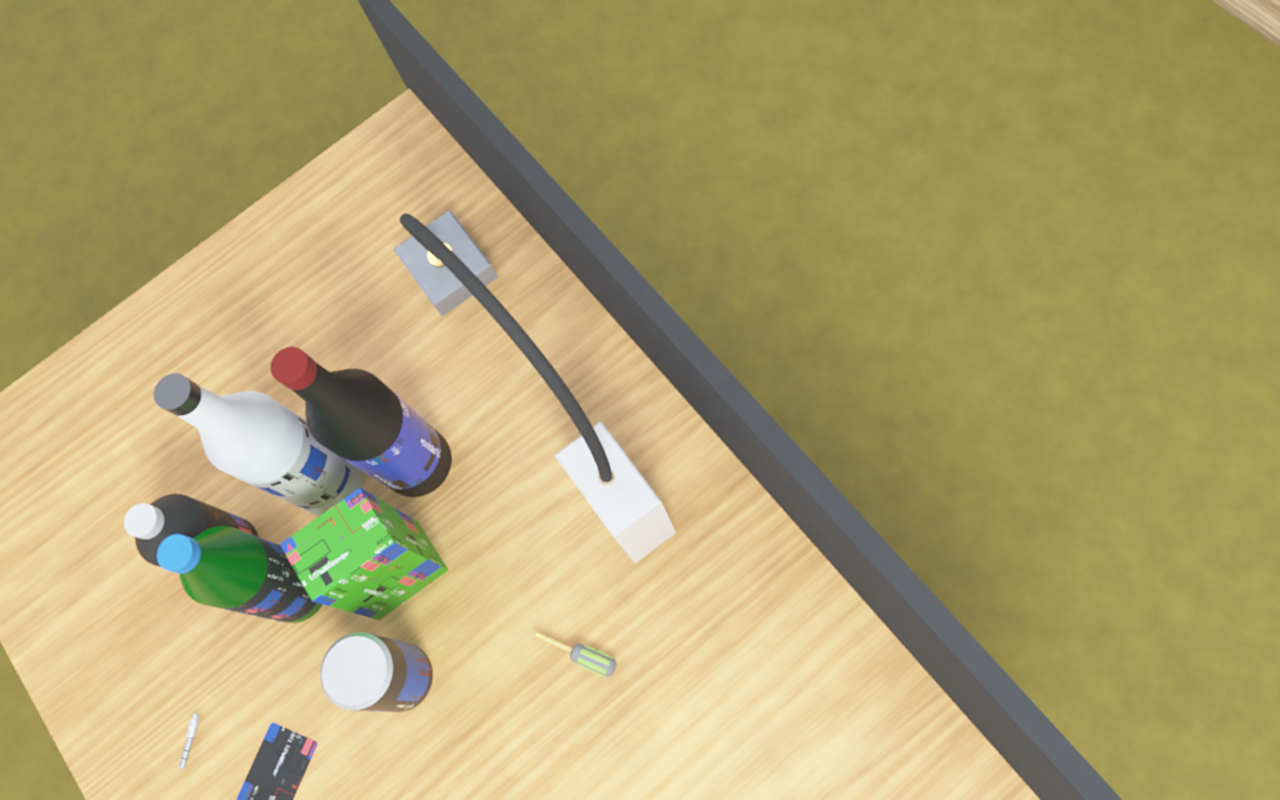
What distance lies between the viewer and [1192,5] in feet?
6.643

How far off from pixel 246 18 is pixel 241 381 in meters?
1.519

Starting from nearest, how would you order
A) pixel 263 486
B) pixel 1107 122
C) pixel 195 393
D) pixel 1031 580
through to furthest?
pixel 195 393
pixel 263 486
pixel 1031 580
pixel 1107 122

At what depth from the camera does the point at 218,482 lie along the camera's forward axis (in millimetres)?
1088

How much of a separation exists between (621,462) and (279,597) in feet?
1.145

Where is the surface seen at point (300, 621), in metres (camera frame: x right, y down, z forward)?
(-0.342, 0.223, 1.026)

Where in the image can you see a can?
(375, 674)

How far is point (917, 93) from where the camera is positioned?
2038mm

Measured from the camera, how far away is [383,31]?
1077mm

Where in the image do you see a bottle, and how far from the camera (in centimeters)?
[261, 444], 87.4 centimeters

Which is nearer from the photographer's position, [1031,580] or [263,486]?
[263,486]

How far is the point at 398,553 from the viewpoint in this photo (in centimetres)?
90.4

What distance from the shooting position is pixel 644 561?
1.007m

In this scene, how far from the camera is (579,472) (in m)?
0.887

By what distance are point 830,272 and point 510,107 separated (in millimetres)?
764

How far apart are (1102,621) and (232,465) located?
1.421 meters

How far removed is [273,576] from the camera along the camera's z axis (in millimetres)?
923

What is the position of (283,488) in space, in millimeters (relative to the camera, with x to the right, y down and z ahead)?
(-331, 82, 945)

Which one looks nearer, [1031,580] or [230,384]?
[230,384]
